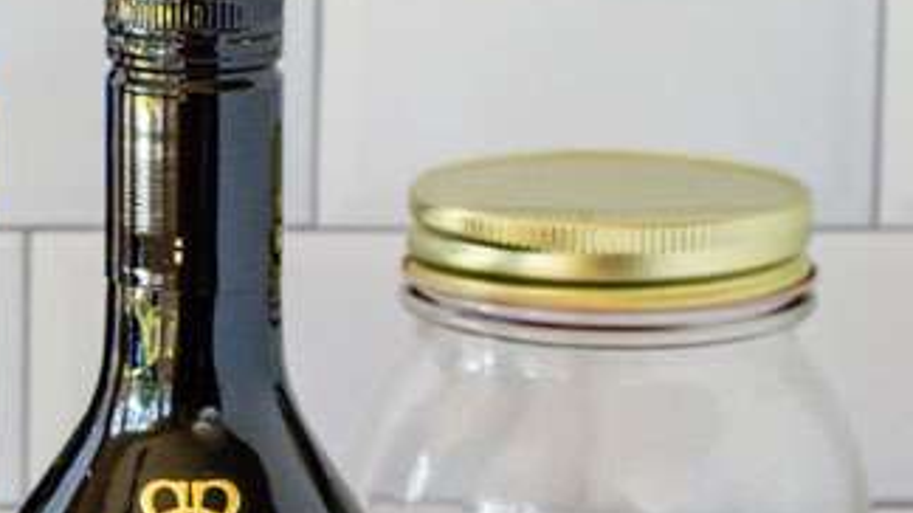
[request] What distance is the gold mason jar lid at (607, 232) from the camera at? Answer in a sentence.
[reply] The gold mason jar lid at (607, 232) has a depth from the camera of 0.999 metres.
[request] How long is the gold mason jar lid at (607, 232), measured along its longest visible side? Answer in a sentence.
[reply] From one end to the other, the gold mason jar lid at (607, 232) is roughly 0.072 metres.
